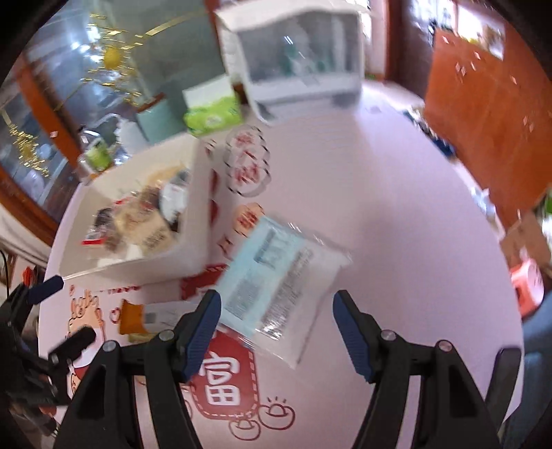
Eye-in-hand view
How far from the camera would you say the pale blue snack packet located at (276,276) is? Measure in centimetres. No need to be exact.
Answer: about 22 centimetres
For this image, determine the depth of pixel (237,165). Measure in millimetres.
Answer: about 377 millimetres
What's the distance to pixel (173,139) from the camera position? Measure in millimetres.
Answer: about 324 millimetres
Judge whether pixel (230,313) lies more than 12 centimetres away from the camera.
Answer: yes
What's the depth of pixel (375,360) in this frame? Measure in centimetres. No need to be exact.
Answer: about 6 centimetres
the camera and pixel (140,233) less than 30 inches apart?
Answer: yes
